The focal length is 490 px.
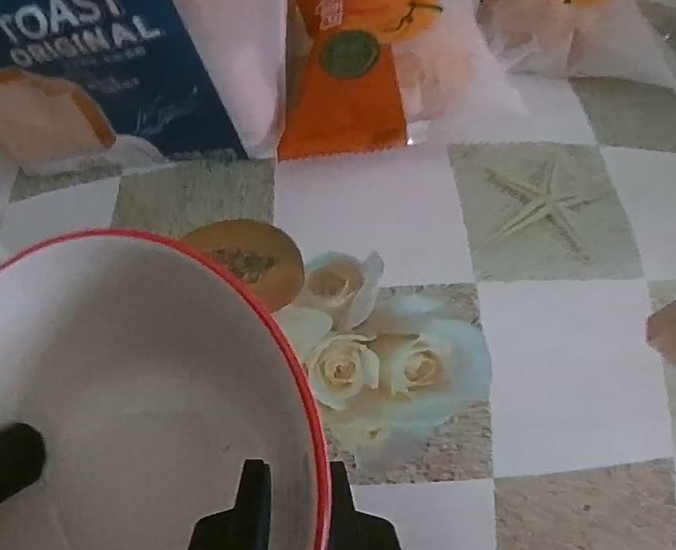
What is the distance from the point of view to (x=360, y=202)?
174 mm

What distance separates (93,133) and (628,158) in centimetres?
21.3

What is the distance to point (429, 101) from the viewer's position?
6.45 inches

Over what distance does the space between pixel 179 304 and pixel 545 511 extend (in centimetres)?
12.0

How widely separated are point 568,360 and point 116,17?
6.66 inches

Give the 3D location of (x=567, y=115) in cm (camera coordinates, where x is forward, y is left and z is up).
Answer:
(18.8, -9.9, 7.1)

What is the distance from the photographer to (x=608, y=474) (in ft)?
0.42

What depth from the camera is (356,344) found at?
0.15 meters

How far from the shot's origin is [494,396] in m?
0.14

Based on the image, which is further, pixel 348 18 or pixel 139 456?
pixel 348 18

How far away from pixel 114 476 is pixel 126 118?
12.4cm

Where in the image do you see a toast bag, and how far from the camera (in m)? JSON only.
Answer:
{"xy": [86, 22], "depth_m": 0.114}

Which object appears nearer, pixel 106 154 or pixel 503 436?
pixel 503 436

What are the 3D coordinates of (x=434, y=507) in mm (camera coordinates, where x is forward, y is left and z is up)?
(129, -29, -66)

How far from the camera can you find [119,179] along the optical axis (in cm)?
19.1

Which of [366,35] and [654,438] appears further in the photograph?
[366,35]

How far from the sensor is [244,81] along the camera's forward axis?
152 millimetres

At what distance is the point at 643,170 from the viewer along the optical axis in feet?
0.57
